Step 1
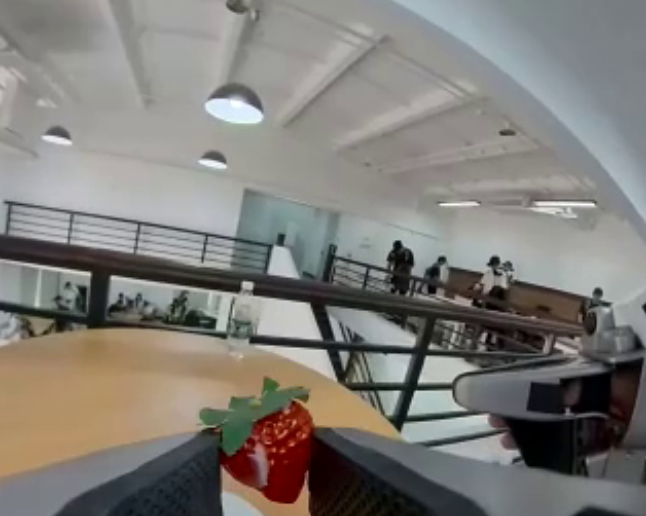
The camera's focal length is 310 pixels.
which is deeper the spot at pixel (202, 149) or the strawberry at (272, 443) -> the spot at pixel (202, 149)
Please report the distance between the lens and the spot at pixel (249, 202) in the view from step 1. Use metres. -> 6.73 m
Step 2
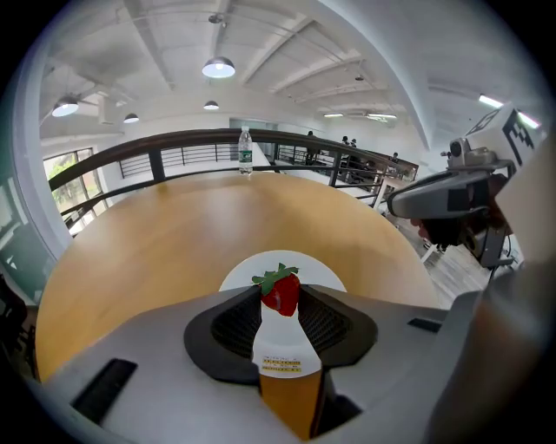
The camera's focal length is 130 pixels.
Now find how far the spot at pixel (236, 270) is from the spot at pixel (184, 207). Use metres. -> 0.27 m
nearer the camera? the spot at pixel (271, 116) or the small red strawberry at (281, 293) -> the small red strawberry at (281, 293)
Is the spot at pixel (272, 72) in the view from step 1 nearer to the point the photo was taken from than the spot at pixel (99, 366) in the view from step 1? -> no
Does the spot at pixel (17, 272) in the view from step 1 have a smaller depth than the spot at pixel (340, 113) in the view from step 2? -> yes
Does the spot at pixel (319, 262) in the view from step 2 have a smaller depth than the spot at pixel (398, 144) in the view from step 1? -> yes
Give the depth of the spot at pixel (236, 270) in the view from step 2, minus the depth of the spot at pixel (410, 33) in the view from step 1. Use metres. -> -1.12 m
